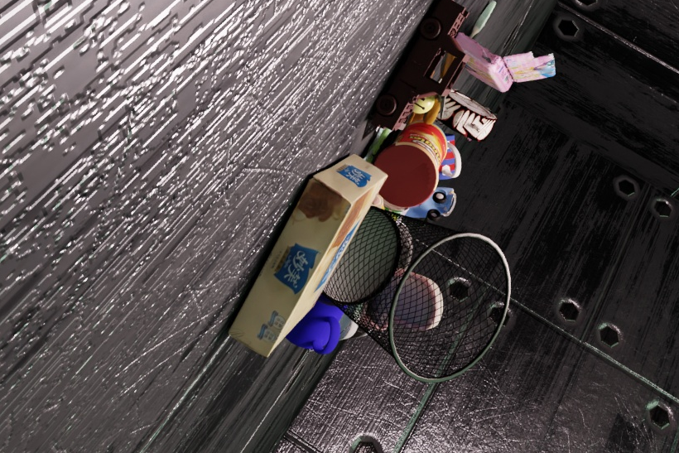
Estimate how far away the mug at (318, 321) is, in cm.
107.9
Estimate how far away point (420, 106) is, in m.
1.183
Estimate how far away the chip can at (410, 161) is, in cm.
108.7
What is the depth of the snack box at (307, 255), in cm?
86.5
